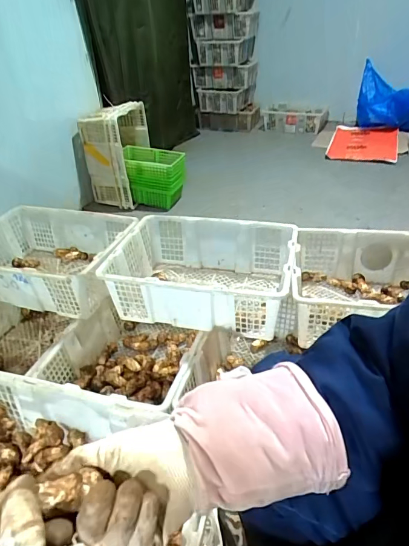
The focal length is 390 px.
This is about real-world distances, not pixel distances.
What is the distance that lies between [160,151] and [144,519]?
2220 mm

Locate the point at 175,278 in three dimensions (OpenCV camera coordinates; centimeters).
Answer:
(-9.2, 1.7, 123.7)

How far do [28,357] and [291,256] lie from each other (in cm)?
85.1

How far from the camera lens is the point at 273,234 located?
3.799ft

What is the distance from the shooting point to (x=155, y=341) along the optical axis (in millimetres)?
1205

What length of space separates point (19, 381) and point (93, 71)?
1.968 metres

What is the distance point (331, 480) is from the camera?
328mm

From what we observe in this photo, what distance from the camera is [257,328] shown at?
977 millimetres

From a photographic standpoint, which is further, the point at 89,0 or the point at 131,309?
the point at 89,0

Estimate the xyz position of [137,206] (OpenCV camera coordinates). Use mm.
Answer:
(-385, -381, 2217)

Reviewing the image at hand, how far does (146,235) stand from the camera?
4.116 feet

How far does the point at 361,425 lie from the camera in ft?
1.083

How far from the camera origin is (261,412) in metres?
0.328

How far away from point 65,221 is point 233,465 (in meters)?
1.194

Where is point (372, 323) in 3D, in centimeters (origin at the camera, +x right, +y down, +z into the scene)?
(16.2, 4.9, 37.2)

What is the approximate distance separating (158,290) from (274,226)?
0.426m

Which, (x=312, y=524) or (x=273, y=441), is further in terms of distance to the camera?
(x=312, y=524)

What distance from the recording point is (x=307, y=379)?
0.354 meters

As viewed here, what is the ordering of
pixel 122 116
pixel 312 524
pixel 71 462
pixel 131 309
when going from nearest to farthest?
pixel 71 462 → pixel 312 524 → pixel 131 309 → pixel 122 116

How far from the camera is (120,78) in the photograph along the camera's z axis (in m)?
2.099

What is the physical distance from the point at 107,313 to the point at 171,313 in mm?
313

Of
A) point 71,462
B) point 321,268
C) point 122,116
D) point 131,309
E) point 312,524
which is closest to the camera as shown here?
point 71,462
